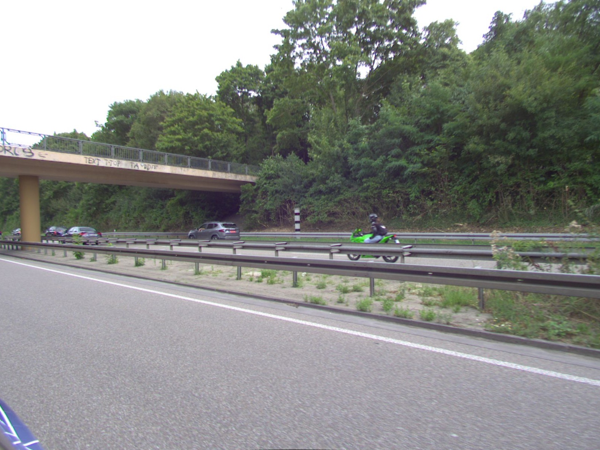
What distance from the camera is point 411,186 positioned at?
2470 cm

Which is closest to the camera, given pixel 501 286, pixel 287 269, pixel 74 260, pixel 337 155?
pixel 501 286

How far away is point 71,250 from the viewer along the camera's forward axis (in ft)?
66.8

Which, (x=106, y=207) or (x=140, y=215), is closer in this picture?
(x=140, y=215)

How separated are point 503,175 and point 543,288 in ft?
57.0

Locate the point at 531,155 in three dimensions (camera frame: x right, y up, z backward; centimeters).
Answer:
(1255, 364, -2033)

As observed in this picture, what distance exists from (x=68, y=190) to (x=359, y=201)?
69.5 m

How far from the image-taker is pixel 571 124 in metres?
19.3

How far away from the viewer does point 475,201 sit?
22006 millimetres

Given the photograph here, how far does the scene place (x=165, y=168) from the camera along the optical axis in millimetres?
29277

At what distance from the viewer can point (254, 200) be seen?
36500 millimetres

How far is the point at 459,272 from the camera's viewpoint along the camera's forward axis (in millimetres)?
5941

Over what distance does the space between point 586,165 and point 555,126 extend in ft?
8.04

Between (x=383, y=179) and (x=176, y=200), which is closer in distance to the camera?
(x=383, y=179)

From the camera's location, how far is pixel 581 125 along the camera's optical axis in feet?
60.7

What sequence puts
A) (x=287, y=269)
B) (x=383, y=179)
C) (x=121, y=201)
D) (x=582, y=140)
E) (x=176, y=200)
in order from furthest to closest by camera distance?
1. (x=121, y=201)
2. (x=176, y=200)
3. (x=383, y=179)
4. (x=582, y=140)
5. (x=287, y=269)

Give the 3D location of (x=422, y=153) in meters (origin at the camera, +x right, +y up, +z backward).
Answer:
(8.30, 4.71, -25.44)

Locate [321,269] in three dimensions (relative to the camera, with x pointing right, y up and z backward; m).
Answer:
(0.51, -1.00, -8.62)

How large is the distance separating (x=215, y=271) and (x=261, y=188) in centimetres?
2420

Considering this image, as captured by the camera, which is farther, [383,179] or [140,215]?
[140,215]

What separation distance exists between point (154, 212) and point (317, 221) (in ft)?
84.7

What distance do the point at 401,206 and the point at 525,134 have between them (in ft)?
27.3

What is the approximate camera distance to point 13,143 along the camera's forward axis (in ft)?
70.0
